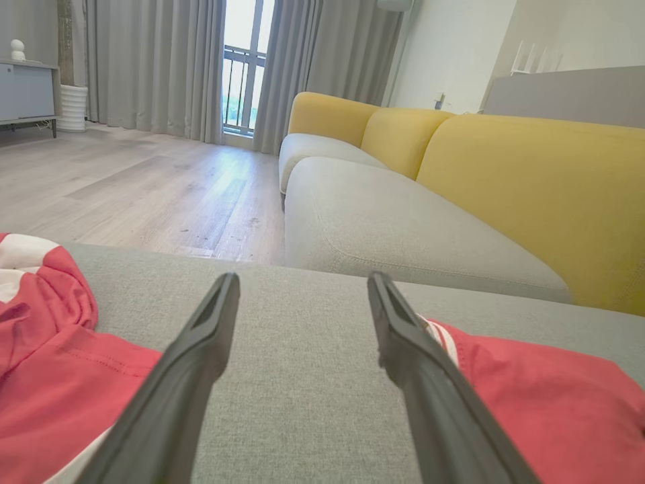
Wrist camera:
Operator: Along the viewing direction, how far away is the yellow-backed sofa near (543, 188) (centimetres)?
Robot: Around 89.6 cm
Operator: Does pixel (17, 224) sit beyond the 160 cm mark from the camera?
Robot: No
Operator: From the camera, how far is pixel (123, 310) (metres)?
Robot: Around 0.263 m
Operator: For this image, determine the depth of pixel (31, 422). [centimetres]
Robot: Around 14.8 cm
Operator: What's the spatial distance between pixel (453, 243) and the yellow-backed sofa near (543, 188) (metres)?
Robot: Around 0.394 m
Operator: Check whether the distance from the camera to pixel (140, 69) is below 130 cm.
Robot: No
